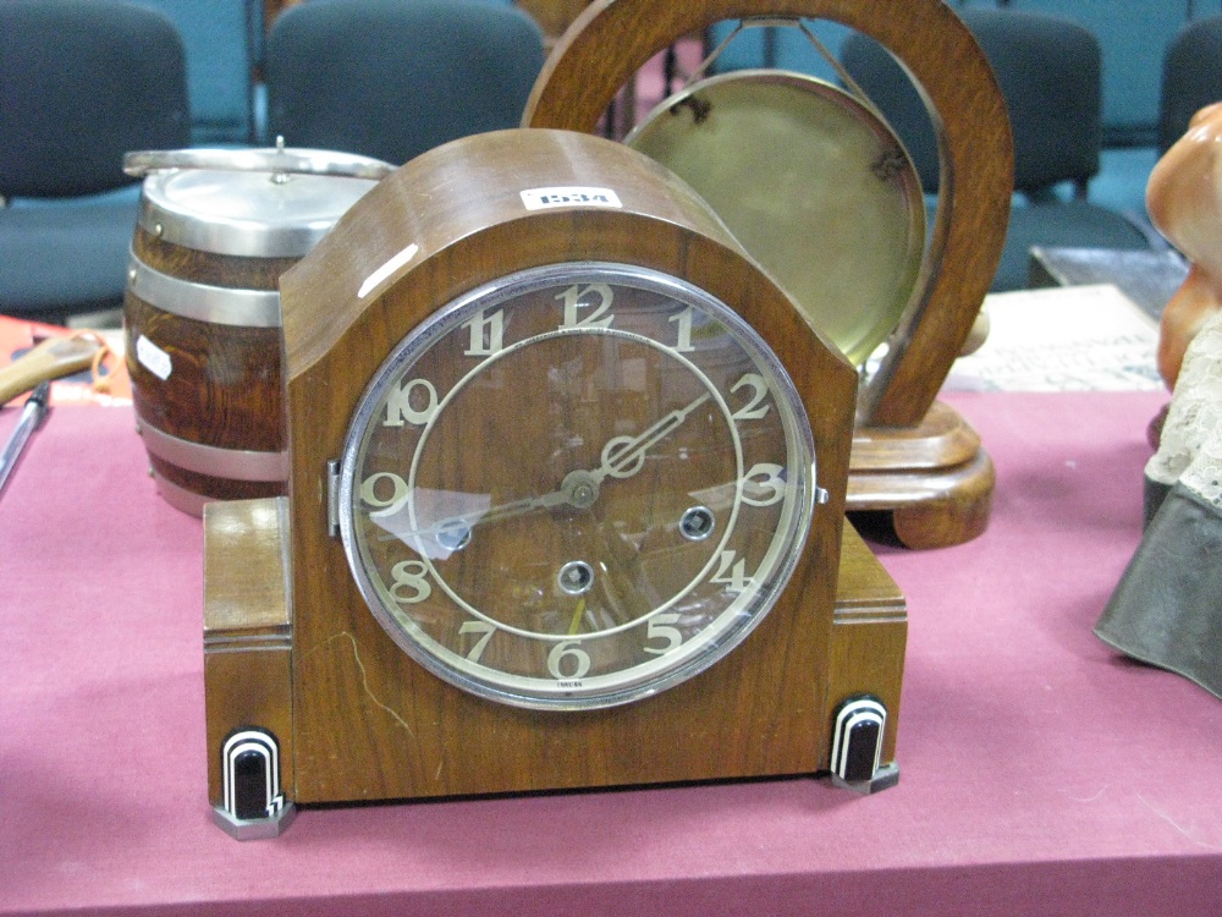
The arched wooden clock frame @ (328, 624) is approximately 26.7 cm in width.
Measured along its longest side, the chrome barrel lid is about 12.7 cm.
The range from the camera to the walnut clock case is 87.3 cm.
